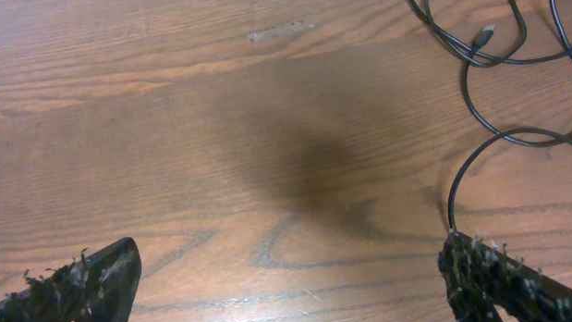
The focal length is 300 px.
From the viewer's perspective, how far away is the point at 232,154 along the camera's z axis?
12.48 inches

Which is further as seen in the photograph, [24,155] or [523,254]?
[24,155]

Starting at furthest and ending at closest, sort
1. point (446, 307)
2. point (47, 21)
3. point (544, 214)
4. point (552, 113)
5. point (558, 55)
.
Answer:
point (47, 21), point (558, 55), point (552, 113), point (544, 214), point (446, 307)

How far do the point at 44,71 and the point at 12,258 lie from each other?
22.3 centimetres

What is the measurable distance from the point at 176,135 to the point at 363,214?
213 mm

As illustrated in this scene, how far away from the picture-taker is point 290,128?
32.4 centimetres

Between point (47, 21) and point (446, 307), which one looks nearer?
point (446, 307)

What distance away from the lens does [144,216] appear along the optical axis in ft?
0.984

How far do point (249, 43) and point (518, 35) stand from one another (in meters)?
0.317

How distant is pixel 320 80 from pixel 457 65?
15.7cm

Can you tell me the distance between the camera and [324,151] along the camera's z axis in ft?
1.026

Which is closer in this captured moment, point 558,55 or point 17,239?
point 17,239

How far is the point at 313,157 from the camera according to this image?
311mm

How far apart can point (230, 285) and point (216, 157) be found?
4.98 inches

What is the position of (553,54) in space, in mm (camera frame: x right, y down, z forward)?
(302, -121, 337)

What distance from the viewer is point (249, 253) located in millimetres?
283

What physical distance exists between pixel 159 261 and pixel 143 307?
0.041 meters

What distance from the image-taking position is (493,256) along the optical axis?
0.253ft

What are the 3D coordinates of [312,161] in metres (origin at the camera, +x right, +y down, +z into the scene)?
(0.028, 0.000, 0.310)

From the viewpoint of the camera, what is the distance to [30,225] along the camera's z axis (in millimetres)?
303

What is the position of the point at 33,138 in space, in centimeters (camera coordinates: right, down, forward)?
(-28.8, -2.6, 33.6)

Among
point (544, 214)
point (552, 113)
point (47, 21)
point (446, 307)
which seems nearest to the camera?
point (446, 307)

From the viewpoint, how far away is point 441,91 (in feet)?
1.079
